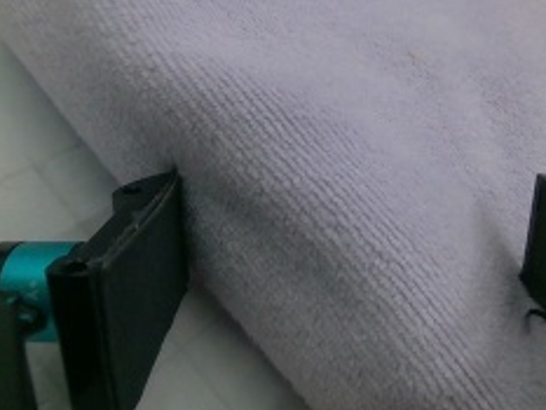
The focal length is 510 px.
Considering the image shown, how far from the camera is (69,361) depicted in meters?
0.064

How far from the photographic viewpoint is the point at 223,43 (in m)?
0.086

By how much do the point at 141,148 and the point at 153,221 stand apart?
17mm

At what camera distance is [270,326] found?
8.2 cm

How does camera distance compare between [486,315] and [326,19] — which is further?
[326,19]

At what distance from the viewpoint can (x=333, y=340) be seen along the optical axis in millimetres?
78

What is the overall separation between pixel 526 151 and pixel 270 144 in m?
0.094

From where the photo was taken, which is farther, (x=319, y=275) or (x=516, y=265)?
(x=516, y=265)

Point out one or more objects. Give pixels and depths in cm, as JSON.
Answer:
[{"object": "towel", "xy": [362, 113], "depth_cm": 9.2}]

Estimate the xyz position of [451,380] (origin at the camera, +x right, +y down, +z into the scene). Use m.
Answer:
(0.026, 0.025, 0.073)

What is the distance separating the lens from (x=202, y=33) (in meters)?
0.086

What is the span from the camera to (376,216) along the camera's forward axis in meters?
0.078

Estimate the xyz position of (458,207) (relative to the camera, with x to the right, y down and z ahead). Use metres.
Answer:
(0.035, 0.000, 0.095)

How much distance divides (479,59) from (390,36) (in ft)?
0.140

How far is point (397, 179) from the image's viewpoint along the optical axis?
3.38 inches

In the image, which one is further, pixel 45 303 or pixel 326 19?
pixel 326 19

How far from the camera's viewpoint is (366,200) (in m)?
0.079
